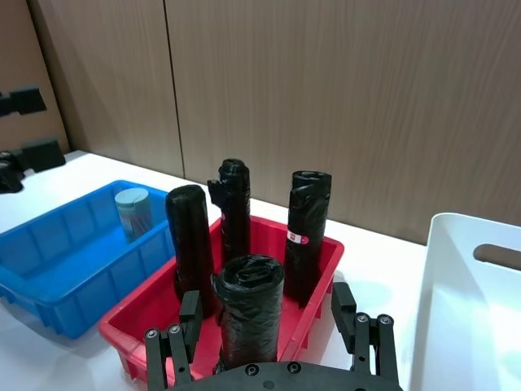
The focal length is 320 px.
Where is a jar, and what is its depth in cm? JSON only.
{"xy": [134, 210], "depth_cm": 47.3}
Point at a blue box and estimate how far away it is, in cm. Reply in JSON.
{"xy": [51, 253], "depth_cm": 47.0}
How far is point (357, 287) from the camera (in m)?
0.443
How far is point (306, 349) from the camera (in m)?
0.354
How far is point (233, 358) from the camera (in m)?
0.250
